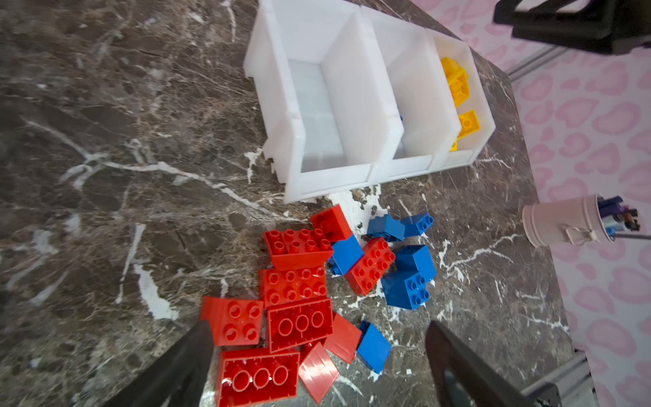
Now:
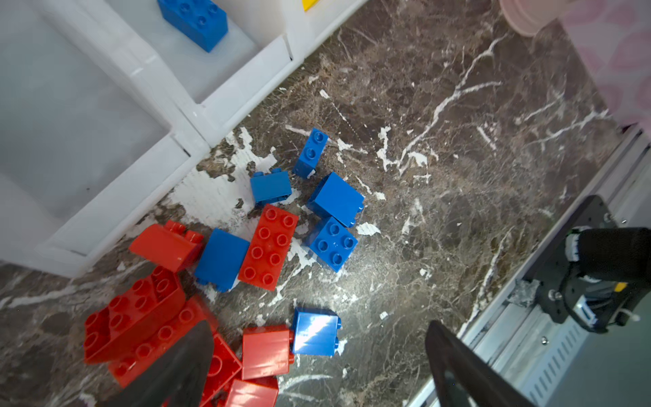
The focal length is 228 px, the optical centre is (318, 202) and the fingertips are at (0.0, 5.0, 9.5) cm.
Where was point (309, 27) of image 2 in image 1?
[444, 160]
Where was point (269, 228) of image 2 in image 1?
[380, 252]
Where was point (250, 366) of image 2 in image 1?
[332, 340]
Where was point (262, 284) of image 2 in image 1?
[364, 285]
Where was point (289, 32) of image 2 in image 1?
[437, 156]
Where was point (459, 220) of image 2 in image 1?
[470, 336]
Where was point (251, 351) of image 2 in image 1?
[337, 329]
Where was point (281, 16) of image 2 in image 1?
[437, 147]
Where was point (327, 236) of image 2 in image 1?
[416, 282]
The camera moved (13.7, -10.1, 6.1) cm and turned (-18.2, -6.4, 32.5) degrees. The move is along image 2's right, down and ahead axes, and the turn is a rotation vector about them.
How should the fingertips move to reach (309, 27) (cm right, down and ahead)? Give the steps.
In image 1: (444, 160)
Lens distortion: small
With the camera's turn undone = (444, 160) rotated by (18.2, 6.4, -32.5) degrees = (428, -15)
Parallax in x = 428 - 309 = 119 px
Pixels from centre = 428 - 318 = 110 px
Depth = (focal length * move right - pixels from centre * move ahead) / parallax = (228 * 13.7 - 110 * 6.1) / 119 = (3123.6 - 671) / 119 = 2452.6 / 119 = 20.6 cm
Right of the camera: about -0.8 cm
Down from the camera: about -14.8 cm
From the fingertips = (right, down, depth) - fingertips = (-0.8, -14.8, 20.6) - (0.0, 5.0, 9.5) = (-0.8, -19.8, 11.1) cm
Would closing now pinch that exact spot? no
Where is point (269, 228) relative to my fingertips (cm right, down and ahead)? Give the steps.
In image 1: (380, 252)
Lens distortion: small
With the camera's turn undone = (380, 252) rotated by (18.2, 6.4, -32.5) degrees = (405, 133)
Parallax in x = 405 - 269 = 136 px
Pixels from centre = 405 - 318 = 87 px
Depth = (focal length * move right - pixels from centre * move ahead) / parallax = (228 * 13.7 - 87 * 6.1) / 136 = (3123.6 - 530.7) / 136 = 2592.9 / 136 = 19.1 cm
Right of the camera: about -4.1 cm
Down from the camera: about 2.0 cm
From the fingertips = (right, down, depth) - fingertips = (-4.1, 2.0, 19.1) - (0.0, 5.0, 9.5) = (-4.1, -3.0, 9.6) cm
Would closing now pinch that exact spot? no
